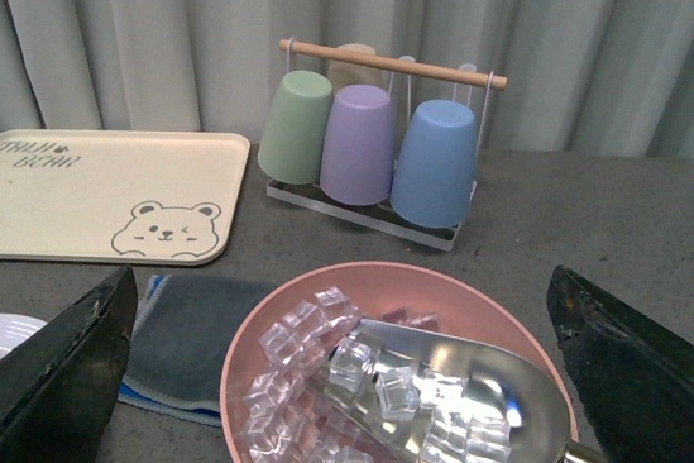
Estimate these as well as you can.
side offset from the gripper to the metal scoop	Right 119 millimetres
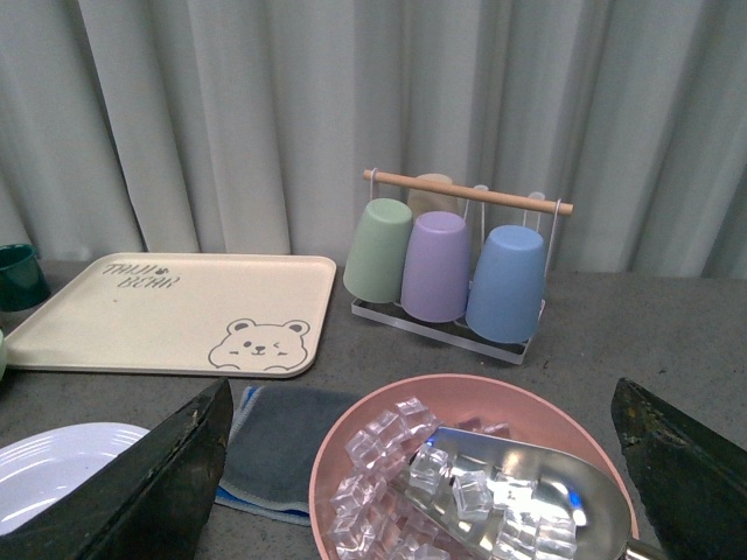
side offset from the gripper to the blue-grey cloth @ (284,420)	Left 95 millimetres
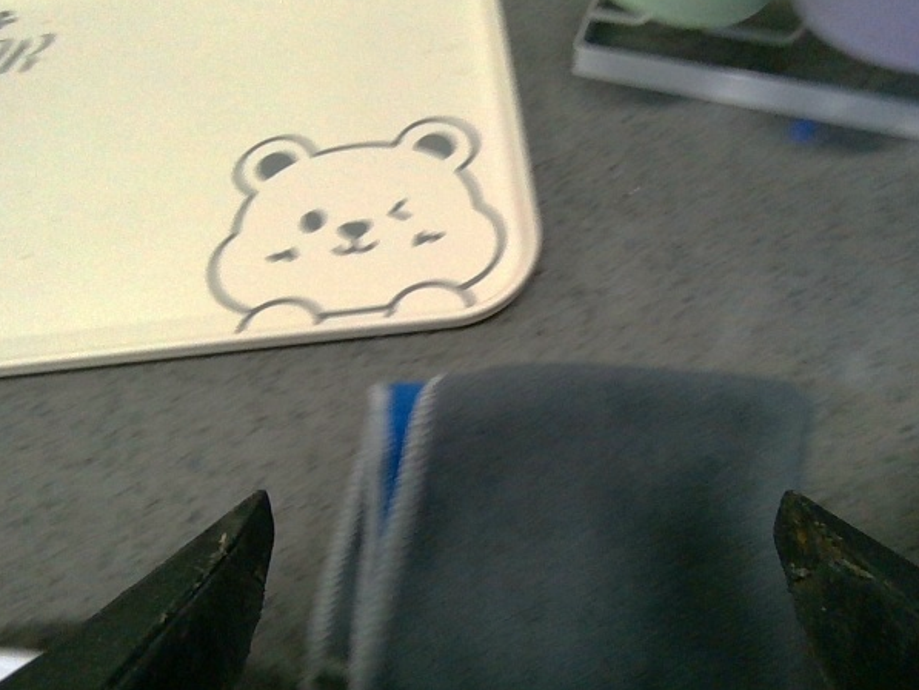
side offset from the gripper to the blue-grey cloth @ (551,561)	Right 16 millimetres
